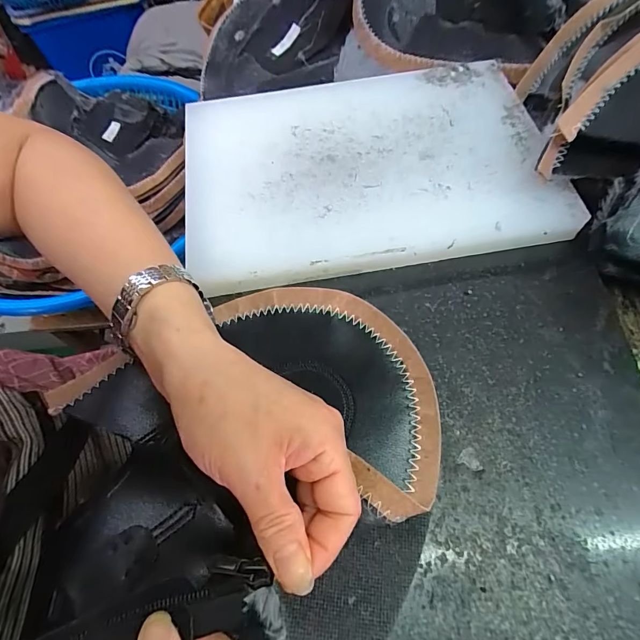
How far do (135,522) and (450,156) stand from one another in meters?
0.336

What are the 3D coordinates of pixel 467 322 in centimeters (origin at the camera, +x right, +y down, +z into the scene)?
(10.7, 0.2, 26.8)

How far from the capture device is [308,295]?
25.7 centimetres

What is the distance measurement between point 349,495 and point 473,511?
101 millimetres

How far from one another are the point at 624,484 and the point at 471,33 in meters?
0.427

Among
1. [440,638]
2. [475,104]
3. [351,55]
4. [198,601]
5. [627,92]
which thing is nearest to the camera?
[198,601]

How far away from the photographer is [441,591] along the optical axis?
20.0 cm

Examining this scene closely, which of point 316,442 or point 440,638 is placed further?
point 440,638

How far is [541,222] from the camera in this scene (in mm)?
277

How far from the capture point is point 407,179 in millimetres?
296

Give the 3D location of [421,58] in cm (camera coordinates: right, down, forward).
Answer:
(10.4, -26.9, 38.1)

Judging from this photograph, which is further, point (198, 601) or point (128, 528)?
point (128, 528)

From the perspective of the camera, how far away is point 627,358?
0.252 m

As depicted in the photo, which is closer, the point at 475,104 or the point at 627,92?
the point at 627,92

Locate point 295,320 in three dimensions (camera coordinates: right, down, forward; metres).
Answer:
(-0.018, 0.001, 0.260)

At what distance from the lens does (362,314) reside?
24.9 cm

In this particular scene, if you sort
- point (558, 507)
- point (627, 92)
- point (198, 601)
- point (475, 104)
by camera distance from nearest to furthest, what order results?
point (198, 601)
point (558, 507)
point (627, 92)
point (475, 104)

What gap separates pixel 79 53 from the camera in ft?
4.116

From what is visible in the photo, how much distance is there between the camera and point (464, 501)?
0.219 meters

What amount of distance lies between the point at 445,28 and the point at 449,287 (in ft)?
0.987

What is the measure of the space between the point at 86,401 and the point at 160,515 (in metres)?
0.094

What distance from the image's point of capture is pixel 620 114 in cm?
25.3

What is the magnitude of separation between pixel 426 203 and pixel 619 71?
0.151 metres
